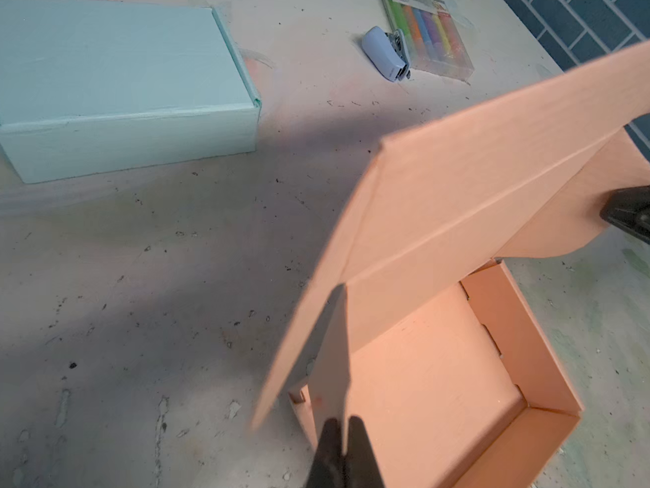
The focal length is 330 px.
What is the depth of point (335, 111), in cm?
33.9
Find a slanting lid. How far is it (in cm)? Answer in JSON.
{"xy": [80, 57], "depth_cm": 21.2}
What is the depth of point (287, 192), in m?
0.275
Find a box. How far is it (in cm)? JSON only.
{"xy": [110, 86], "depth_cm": 21.1}
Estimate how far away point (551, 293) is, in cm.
33.5
